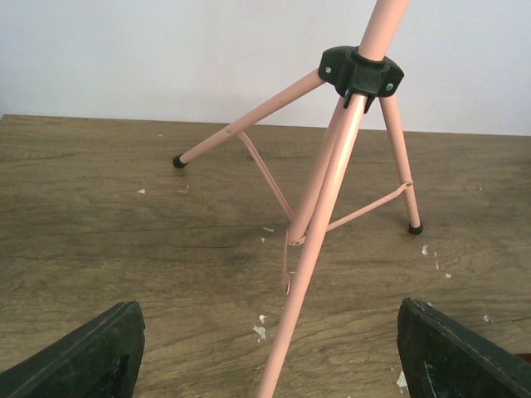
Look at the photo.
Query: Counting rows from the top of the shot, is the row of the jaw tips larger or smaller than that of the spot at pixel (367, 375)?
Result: smaller
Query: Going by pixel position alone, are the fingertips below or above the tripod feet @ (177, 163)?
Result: below
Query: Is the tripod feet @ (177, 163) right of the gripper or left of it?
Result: left
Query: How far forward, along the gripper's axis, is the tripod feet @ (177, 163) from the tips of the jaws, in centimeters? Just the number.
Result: 39.0
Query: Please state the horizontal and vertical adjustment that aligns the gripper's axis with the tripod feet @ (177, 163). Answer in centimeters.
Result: left by 13.6 / down by 8.0
